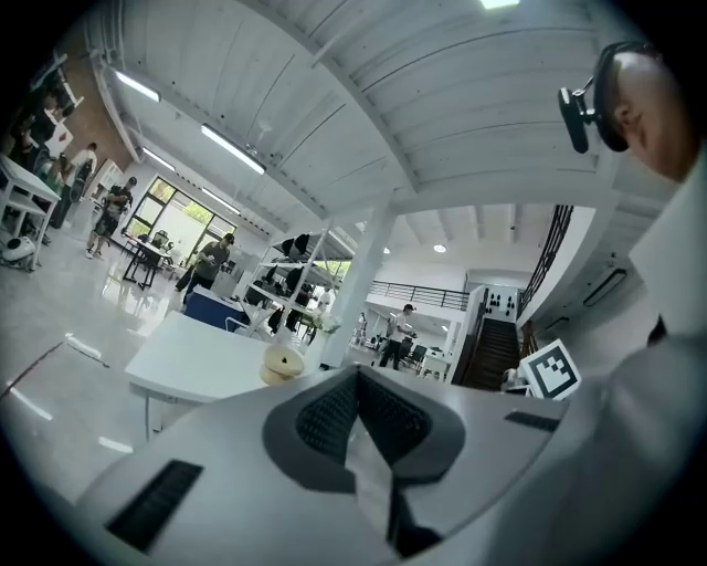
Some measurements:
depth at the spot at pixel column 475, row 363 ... 3706 mm.
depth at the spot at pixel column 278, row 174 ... 2378 mm.
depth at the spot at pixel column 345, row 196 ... 2525 mm.
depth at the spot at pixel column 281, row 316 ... 1441 mm.
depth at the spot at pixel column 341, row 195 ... 2525 mm.
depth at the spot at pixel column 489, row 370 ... 3285 mm.
